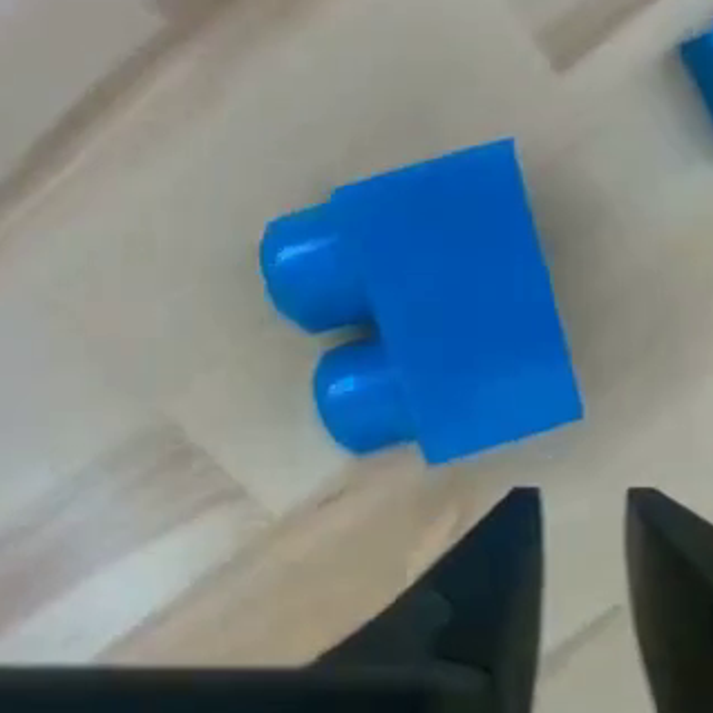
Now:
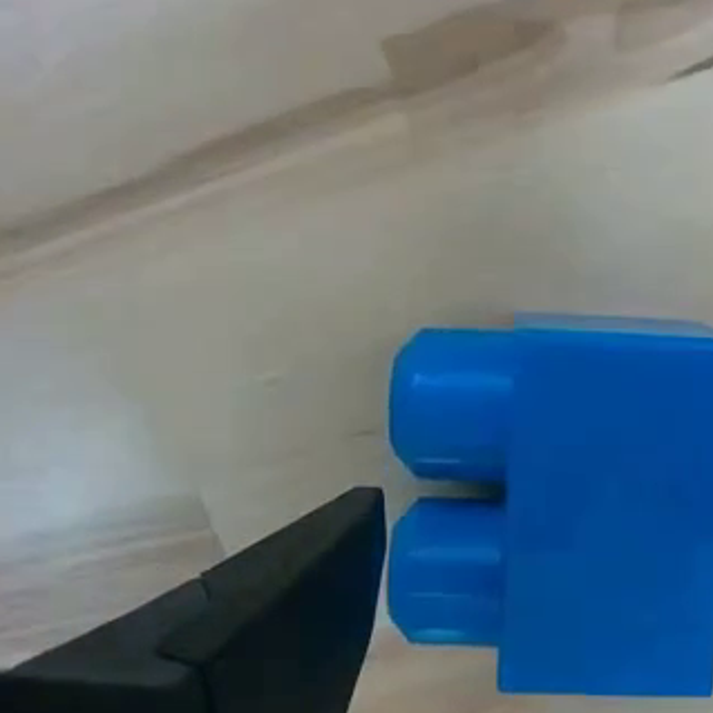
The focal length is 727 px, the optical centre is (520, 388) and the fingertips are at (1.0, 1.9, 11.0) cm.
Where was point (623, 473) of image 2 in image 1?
[453, 274]
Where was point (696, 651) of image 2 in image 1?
[555, 382]
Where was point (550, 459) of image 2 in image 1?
[396, 284]
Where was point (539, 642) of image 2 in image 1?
[440, 421]
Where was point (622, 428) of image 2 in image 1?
[439, 240]
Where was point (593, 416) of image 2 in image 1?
[414, 240]
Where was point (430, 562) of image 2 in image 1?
[348, 395]
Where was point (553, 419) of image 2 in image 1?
[386, 253]
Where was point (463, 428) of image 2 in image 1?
[329, 287]
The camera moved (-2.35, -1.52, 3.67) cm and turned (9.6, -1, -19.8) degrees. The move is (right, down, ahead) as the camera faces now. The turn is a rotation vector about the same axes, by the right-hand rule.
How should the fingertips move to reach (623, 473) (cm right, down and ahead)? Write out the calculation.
Match in image 1: (453, 274)
Lens distortion: small
Corrected for the turn = (453, 274) rotated by (-9.6, 1, 19.8) degrees = (488, 381)
Disparity in x = 488 − 623 = -135 px
Pixels from centre = 488 − 520 = -32 px
Depth = (focal length × move right − pixels from centre × move ahead) / disparity = (727 × (-2.35) − (-32) × 3.67) / (-135) = (-1708.45 − (-117.44)) / (-135) = -1591.01 / (-135) = 11.8 cm
Right of the camera = (x − centre x) × depth / focal length = (623 − 520) × 11.8 / 727 = 1.7 cm
Down from the camera = (y − centre y) × depth / focal length = (473 − 388) × 11.8 / 727 = 1.4 cm
From the fingertips = (right, down, depth) − fingertips = (1.7, 1.4, 11.8) − (1.0, 1.9, 11.0) = (0.7, -0.5, 0.8) cm
If I closed now, would that point be between the fingertips? maybe
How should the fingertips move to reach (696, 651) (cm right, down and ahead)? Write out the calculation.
Match in image 1: (555, 382)
Lens distortion: small
Corrected for the turn = (555, 382) rotated by (-9.6, 1, 19.8) degrees = (547, 517)
Disparity in x = 547 − 696 = -149 px
Pixels from centre = 547 − 520 = 27 px
Depth = (focal length × move right − pixels from centre × move ahead) / disparity = (727 × (-2.35) − 27 × 3.67) / (-149) = (-1708.45 − 99.09) / (-149) = -1807.54 / (-149) = 12.1 cm
Right of the camera = (x − centre x) × depth / focal length = (696 − 520) × 12.1 / 727 = 2.9 cm
Down from the camera = (y − centre y) × depth / focal length = (651 − 388) × 12.1 / 727 = 4.4 cm
From the fingertips = (right, down, depth) − fingertips = (2.9, 4.4, 12.1) − (1.0, 1.9, 11.0) = (1.9, 2.5, 1.1) cm
If I closed now, would that point be between the fingertips? no
